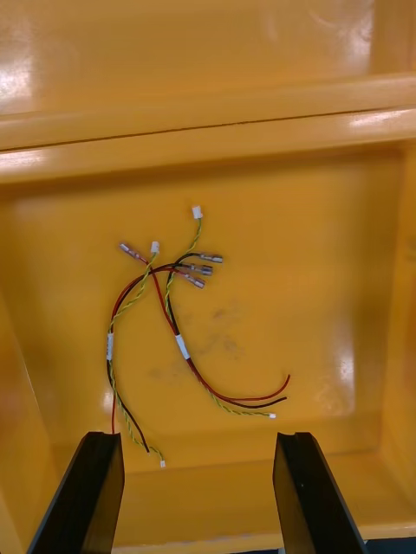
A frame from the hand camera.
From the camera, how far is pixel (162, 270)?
approx. 0.253 m
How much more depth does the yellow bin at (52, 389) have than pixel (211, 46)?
approx. 0.076 m
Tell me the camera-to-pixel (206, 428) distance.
approx. 0.302 m
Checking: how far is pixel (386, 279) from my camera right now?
approx. 0.263 m
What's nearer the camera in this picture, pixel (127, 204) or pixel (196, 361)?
pixel (127, 204)
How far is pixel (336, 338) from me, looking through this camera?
approx. 0.278 m
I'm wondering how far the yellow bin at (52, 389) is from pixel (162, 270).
approx. 0.142 m
